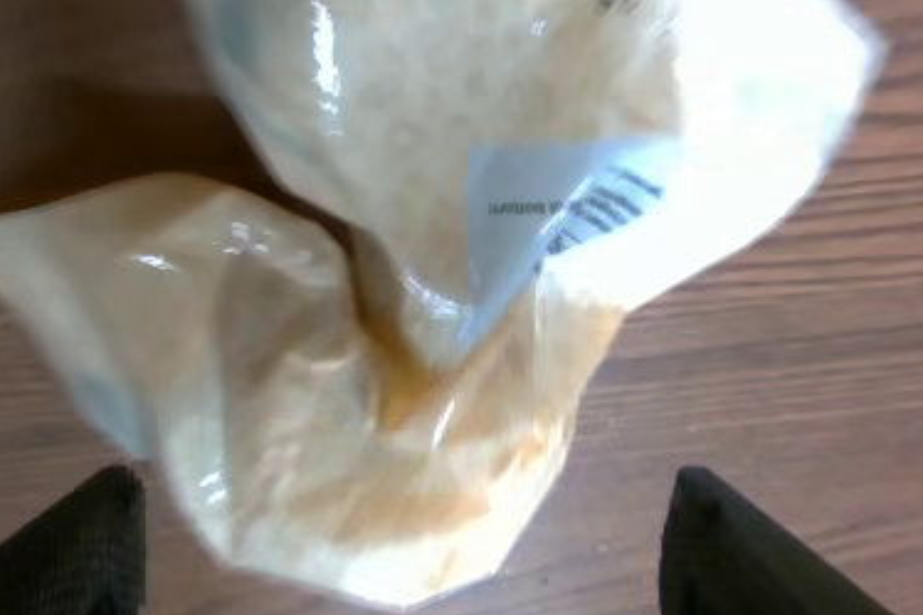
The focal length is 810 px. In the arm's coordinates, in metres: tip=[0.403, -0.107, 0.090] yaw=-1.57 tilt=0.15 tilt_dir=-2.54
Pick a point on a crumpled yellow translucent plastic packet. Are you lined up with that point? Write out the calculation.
Crumpled yellow translucent plastic packet: at (415, 250)
Going straight down, the gripper lands at: (354, 147)
Offset right in the picture ~ 0.008 m
Offset up in the picture ~ 0.010 m (measured in the arm's xy plane; from this camera angle, the point appears below the landing spot)
Picture right, in the arm's axes = (cos(yaw), sin(yaw)) = (cos(-1.57), sin(-1.57)) = (0.001, -1.000)
Picture up, in the arm's axes = (-sin(yaw), cos(yaw)) = (1.000, 0.001)
Move = offset right * picture right + offset up * picture up = 0.008 * (0.001, -1.000) + 0.010 * (1.000, 0.001) = (0.010, -0.008) m
Target = tip + move = (0.403, -0.107) + (0.010, -0.008) = (0.413, -0.115) m
Distance to move = sqrt(0.010**2 + (-0.008)**2) = 0.013 m
Lined up (within 0.02 m)? 0.013 < 0.02, so yes
